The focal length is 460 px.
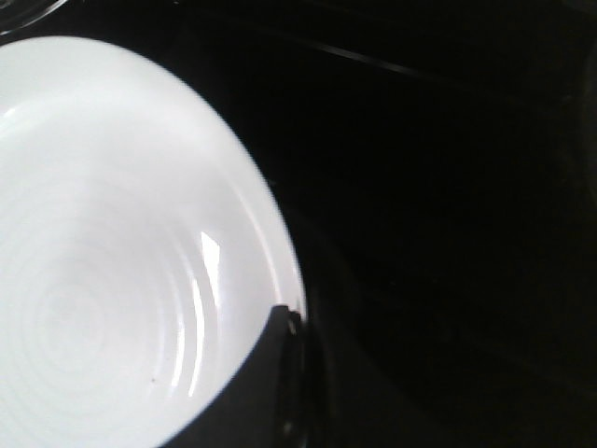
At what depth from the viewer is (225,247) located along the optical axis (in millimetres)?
133

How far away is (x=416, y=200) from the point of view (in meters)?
0.195

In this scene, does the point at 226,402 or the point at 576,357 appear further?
the point at 576,357

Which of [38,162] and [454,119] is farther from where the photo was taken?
[454,119]

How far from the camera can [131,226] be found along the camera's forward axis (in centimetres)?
13.9

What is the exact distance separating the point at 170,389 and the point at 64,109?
90mm

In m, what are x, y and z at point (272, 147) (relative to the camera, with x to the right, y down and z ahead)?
(-0.011, -0.031, 0.215)

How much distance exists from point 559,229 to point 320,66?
0.125 m

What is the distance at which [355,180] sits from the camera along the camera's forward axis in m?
0.202

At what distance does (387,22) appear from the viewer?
0.217m

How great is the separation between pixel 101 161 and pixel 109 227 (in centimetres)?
2.1

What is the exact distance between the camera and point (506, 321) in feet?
0.585

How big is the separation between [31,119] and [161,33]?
12.7 centimetres

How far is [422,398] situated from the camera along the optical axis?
7.02 inches

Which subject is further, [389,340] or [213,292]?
[389,340]

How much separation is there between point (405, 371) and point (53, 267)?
5.20 inches

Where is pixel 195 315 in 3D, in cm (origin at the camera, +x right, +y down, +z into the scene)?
(-2.9, 3.0, 13.4)

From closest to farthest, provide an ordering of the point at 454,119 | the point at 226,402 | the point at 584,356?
the point at 226,402 < the point at 584,356 < the point at 454,119

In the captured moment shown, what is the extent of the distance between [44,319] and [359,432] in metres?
0.115

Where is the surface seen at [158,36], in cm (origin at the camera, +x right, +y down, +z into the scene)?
(-7.4, -9.5, 25.0)

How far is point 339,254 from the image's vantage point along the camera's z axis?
197mm

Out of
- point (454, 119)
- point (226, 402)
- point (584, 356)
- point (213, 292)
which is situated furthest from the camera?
point (454, 119)

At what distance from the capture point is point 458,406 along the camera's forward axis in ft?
0.574
